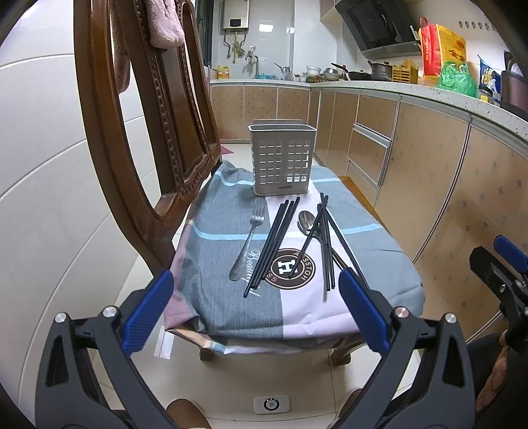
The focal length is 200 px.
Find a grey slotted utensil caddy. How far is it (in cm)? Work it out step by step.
Pixel: (281, 148)
Edges: (252, 160), (312, 156)
Apparent span = √((312 - 252)² + (160 - 156)²) = 60 px
True span ≈ 13.4 cm
Depth = focal length · true span / apparent span = 200 · 13.4 / 60 = 44.7 cm
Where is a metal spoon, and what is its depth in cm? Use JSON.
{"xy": [305, 222], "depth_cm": 36.9}
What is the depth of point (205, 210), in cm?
42.1
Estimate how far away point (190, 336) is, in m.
0.20
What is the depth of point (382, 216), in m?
0.85
